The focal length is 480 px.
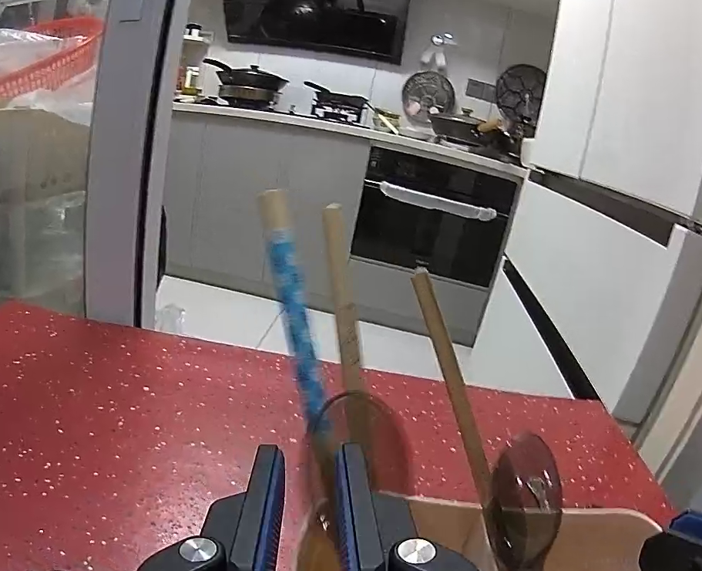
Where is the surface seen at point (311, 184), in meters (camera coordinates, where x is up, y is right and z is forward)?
(0.412, -0.155, 1.897)

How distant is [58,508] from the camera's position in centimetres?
24.2

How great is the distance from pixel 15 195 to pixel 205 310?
1321 mm

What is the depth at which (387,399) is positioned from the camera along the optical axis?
46.8cm

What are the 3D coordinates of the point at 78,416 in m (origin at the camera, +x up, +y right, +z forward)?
(-0.103, -0.224, 0.333)

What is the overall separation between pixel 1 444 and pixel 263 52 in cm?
230.9

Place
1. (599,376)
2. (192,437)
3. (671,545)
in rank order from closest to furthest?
1. (671,545)
2. (192,437)
3. (599,376)

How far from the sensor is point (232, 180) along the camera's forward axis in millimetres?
1938

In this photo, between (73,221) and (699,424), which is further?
(73,221)

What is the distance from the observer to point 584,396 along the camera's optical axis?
66.1 cm

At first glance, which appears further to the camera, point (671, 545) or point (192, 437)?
point (192, 437)

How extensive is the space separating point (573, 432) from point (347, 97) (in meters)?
1.85

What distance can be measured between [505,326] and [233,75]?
1570mm

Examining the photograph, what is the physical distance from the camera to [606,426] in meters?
0.49

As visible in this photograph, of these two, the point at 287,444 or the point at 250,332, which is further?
the point at 250,332

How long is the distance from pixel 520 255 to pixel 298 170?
3.319ft

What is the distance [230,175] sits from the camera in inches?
76.08

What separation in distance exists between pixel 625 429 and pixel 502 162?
1.44m

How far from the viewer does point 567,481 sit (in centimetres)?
38.4

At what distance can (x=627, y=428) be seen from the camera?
1.835 ft

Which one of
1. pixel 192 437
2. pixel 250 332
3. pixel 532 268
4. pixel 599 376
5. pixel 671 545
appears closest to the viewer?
pixel 671 545

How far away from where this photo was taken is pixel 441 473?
0.37 m

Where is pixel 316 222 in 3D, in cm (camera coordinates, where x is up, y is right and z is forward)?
(25.8, -14.0, 193.7)
